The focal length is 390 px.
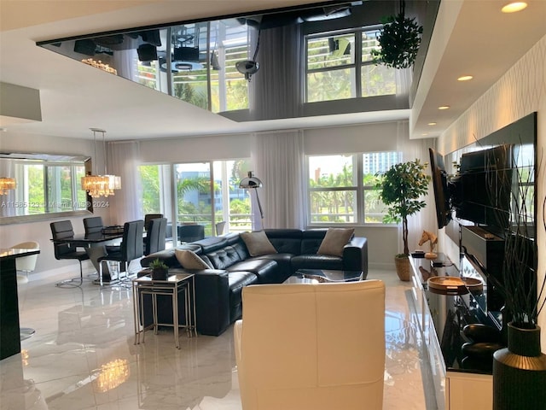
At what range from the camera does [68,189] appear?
779cm

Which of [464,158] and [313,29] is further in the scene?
[313,29]

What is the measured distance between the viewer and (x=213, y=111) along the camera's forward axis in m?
6.34

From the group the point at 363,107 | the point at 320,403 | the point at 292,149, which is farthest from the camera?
the point at 292,149

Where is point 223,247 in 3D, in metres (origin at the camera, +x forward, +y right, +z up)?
(5.73, -0.72, -0.61)

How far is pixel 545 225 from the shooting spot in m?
1.64

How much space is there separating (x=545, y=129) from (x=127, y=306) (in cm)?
495

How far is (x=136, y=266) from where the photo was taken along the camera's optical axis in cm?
784

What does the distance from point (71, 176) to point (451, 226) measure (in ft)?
22.8

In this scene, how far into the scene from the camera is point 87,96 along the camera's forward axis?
448 centimetres

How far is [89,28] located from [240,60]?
12.1ft

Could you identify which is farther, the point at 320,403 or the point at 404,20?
the point at 404,20

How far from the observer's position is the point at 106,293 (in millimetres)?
5898

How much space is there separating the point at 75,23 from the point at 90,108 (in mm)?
2665

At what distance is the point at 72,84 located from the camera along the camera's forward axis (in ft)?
13.1

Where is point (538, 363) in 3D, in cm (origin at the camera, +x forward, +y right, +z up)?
(154, 104, -62)

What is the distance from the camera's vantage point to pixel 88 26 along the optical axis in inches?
108

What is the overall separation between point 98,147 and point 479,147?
7647 millimetres

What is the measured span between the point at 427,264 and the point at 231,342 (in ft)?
7.76

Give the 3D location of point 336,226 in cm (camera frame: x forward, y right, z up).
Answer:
(730, 118, -40)

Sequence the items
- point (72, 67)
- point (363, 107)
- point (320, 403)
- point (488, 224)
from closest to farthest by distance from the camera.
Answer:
point (320, 403)
point (488, 224)
point (72, 67)
point (363, 107)

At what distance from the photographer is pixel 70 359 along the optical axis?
11.8 ft

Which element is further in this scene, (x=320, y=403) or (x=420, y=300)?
(x=420, y=300)
